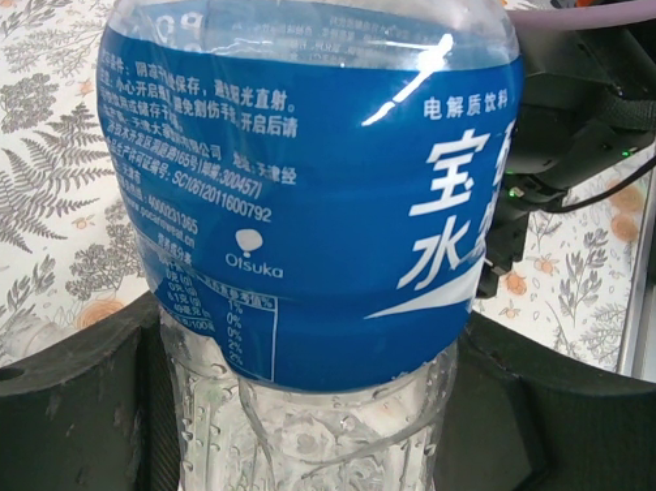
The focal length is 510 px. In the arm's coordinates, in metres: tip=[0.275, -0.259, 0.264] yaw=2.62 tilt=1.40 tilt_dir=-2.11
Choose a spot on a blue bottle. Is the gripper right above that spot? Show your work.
Blue bottle: at (304, 202)
Going straight down, the gripper lands at: (303, 280)
Offset right in the image ≈ -0.008 m
Offset up in the image ≈ -0.029 m (measured parallel to the ground, though from here the point appears above the landing spot)
Image right, in the arm's axes = (cos(yaw), sin(yaw)) = (cos(2.62), sin(2.62)) = (-0.867, 0.498)
Image up, in the arm's axes = (-sin(yaw), cos(yaw)) = (-0.498, -0.867)
Move = offset right · image right + offset up · image up = -0.008 · (-0.867, 0.498) + (-0.029) · (-0.498, -0.867) = (0.021, 0.021) m
Goal = tip + move = (0.275, -0.259) + (0.021, 0.021) = (0.296, -0.238) m
Distance to move = √(0.021² + 0.021²) = 0.030 m
Lined up (within 0.02 m)? 0.030 ≥ 0.02, so no
